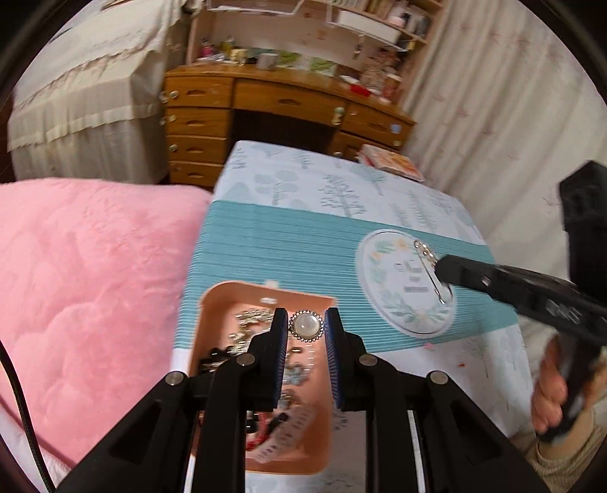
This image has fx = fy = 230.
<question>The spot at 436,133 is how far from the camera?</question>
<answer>810 millimeters</answer>
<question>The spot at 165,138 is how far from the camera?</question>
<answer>975 millimeters</answer>
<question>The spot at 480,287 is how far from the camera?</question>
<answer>110 millimeters</answer>
